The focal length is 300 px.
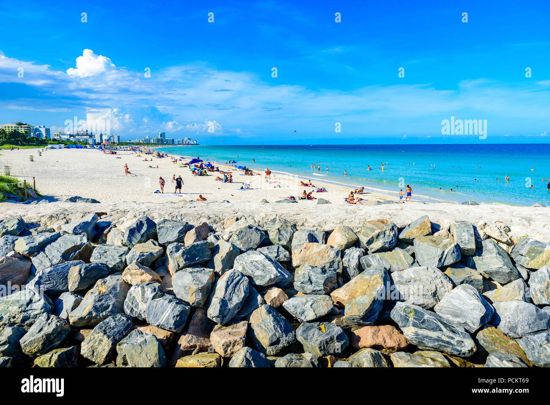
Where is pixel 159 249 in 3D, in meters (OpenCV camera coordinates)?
(-2.40, 0.98, 6.24)

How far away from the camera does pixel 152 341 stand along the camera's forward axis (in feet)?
14.4

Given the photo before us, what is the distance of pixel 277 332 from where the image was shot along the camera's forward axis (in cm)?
470

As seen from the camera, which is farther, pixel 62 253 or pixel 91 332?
pixel 62 253

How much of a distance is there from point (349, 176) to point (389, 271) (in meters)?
39.7

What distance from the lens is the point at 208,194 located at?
2533cm

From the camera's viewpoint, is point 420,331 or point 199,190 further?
point 199,190

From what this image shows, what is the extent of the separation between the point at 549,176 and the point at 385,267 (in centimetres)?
5786

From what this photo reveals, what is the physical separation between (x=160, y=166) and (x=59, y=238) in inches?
1778

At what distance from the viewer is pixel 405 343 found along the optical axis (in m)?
4.71

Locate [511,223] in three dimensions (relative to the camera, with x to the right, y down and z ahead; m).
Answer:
(5.34, 0.47, 6.78)

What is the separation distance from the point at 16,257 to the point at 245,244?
4748 mm

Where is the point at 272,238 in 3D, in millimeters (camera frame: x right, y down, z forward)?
(-52, 808, 6734)

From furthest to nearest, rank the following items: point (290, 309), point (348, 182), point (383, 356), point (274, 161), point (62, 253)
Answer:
point (274, 161), point (348, 182), point (62, 253), point (290, 309), point (383, 356)

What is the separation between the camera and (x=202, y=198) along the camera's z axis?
1883 centimetres

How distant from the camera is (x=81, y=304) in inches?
207

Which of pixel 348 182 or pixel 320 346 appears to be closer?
pixel 320 346

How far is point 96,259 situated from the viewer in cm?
612

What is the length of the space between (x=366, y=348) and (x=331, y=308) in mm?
806

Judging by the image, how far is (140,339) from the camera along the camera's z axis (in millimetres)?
4418

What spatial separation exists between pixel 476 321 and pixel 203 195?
71.3ft

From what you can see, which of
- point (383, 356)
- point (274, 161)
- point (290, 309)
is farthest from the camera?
point (274, 161)

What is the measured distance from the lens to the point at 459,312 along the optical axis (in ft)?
16.4
